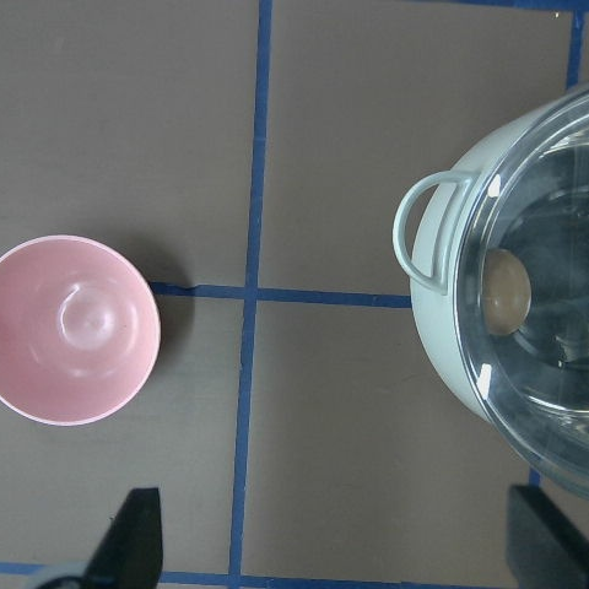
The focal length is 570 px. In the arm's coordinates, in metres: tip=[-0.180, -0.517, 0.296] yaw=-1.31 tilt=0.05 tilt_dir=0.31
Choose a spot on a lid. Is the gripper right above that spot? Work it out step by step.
Lid: pixel (566, 282)
Spot straight below the gripper: (303, 347)
Gap right in the picture ≈ 0.193 m
Gap up in the picture ≈ 0.051 m
Picture right, in the arm's axes = (cos(yaw), sin(yaw)) = (cos(-1.31), sin(-1.31)) = (0.258, -0.966)
Picture up, in the arm's axes = (-sin(yaw), cos(yaw)) = (0.966, 0.258)
Move = gap right × picture right + gap up × picture up = 0.193 × (0.258, -0.966) + 0.051 × (0.966, 0.258) = (0.099, -0.173) m
Goal = tip + move = (-0.180, -0.517) + (0.099, -0.173) = (-0.081, -0.690) m
Length of the move = √(0.099² + (-0.173)²) = 0.199 m
Lined up (within 0.02 m)? 0.199 ≥ 0.02, so no
